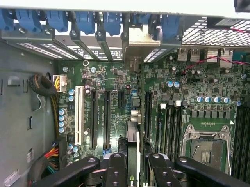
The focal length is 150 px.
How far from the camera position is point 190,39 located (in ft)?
0.56

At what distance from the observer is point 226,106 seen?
0.23 meters

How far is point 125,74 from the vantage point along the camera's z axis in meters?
0.23

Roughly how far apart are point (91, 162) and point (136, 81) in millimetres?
154

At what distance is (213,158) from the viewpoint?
239mm

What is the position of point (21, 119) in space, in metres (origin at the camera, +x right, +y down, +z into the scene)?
(-0.109, 0.025, 0.161)

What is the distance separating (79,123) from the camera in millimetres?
223

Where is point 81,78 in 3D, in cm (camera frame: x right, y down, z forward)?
(-6.5, -2.5, 23.0)

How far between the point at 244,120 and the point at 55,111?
0.943 ft

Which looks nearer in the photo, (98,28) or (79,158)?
(98,28)

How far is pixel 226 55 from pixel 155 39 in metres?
0.14

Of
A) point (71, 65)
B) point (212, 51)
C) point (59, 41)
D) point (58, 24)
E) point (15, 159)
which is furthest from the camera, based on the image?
point (71, 65)

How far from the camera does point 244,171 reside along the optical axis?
241 millimetres

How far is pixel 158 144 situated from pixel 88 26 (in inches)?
7.69

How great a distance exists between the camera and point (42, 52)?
0.17m

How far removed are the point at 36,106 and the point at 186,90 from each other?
0.679 ft

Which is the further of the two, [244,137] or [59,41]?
[244,137]

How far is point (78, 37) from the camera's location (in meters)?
0.12

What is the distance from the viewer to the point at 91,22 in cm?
10.7

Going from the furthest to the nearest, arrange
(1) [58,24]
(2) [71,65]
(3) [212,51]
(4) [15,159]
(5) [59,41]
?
(2) [71,65] > (3) [212,51] > (4) [15,159] > (5) [59,41] > (1) [58,24]

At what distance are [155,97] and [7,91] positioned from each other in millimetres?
179

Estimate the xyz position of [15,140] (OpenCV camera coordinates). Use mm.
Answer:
(-109, 46, 152)
